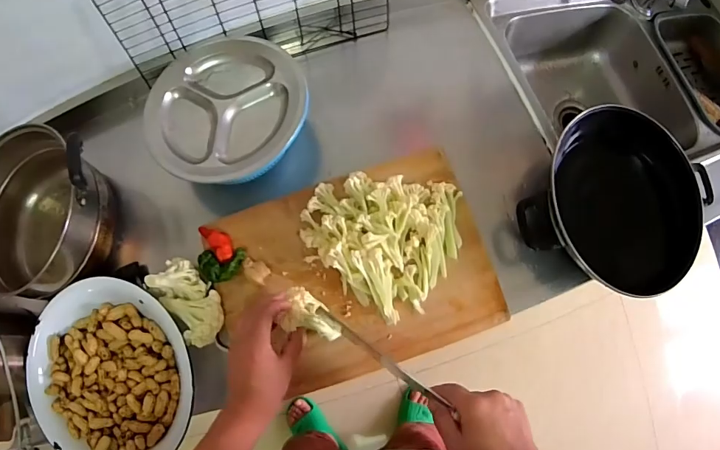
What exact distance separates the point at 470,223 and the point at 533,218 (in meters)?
0.09

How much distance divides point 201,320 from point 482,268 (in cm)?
36.3

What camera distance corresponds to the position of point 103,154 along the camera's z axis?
27.83 inches

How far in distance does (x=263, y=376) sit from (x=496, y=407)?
0.24 m

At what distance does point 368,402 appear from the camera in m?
1.22

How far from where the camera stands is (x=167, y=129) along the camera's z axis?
22.36 inches

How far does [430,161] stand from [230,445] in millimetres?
443

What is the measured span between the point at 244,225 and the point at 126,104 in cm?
32.3

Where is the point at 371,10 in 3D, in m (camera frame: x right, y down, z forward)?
(0.021, -0.336, 0.658)

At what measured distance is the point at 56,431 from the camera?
48.1 cm

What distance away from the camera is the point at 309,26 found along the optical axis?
0.67 metres

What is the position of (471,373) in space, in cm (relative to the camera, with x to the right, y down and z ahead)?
(33.8, 43.8, 128.0)

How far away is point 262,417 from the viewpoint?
17.06 inches

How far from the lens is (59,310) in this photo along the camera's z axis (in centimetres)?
52.4

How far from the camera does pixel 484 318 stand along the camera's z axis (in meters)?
0.57

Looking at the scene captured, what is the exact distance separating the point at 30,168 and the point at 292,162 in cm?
44.6

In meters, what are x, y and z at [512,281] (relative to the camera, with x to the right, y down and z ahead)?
(0.228, 0.082, 0.647)

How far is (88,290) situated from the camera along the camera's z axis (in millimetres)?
538
